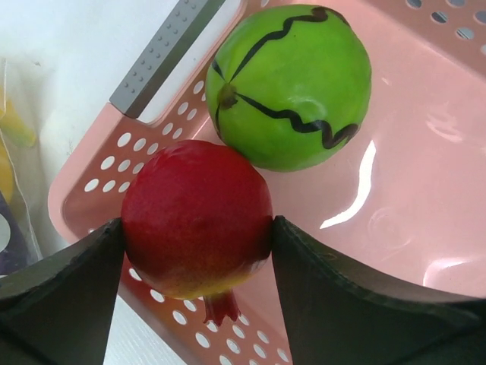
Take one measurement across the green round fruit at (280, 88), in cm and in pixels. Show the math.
Real size ≈ 7.4 cm
Endpoints: (205, 88), (370, 88)
Size in the image = 370 − 205 = 165 px
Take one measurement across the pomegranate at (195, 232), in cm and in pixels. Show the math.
Real size ≈ 6.6 cm
Endpoints: (159, 291), (243, 157)
Size in the image = √((243 − 159)² + (291 − 157)²) = 158 px
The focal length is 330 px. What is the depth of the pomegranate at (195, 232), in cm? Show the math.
Depth = focal length × real size ÷ size in the image = 330 × 6.6 ÷ 158 = 13.8 cm
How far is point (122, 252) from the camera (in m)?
0.141
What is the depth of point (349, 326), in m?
0.073
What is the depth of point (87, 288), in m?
0.099
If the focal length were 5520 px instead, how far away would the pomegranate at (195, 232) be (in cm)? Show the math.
Depth = focal length × real size ÷ size in the image = 5520 × 6.6 ÷ 158 = 230.6 cm
